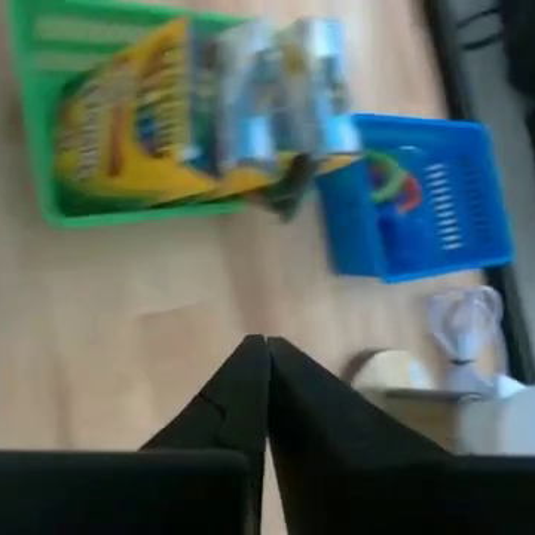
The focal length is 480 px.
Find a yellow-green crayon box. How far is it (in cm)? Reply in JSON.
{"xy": [134, 141], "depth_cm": 21.1}
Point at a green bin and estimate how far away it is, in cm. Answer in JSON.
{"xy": [69, 31], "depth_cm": 26.6}
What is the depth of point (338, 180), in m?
0.334
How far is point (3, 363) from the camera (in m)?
0.242
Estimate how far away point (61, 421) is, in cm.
25.2
